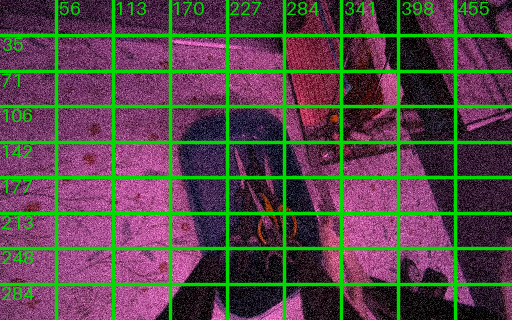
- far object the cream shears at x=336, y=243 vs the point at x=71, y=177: the point at x=71, y=177
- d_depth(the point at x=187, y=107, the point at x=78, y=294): 94 millimetres
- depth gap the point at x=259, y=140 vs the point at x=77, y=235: 108 millimetres
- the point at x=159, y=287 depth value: 235 millimetres
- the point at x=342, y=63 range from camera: 270 millimetres
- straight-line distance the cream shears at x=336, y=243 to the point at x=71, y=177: 316 millimetres
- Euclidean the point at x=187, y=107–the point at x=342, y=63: 254 millimetres
